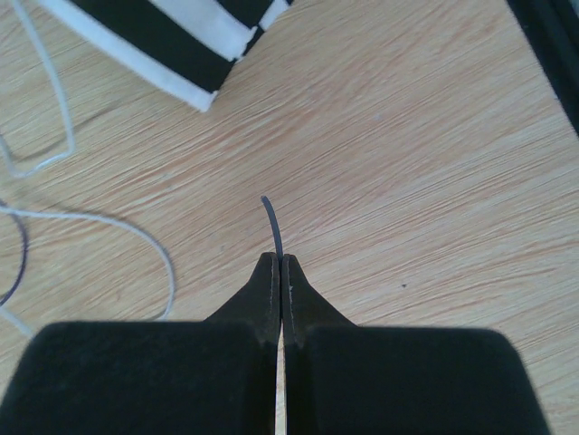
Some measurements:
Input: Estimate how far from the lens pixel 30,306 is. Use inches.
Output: 8.1 inches
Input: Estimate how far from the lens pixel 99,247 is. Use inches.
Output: 8.0 inches
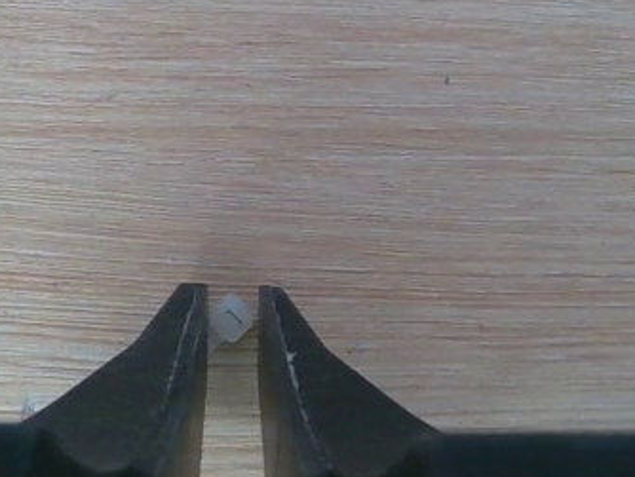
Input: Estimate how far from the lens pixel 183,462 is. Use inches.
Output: 3.5 inches
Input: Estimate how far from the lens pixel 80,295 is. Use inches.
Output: 5.9 inches
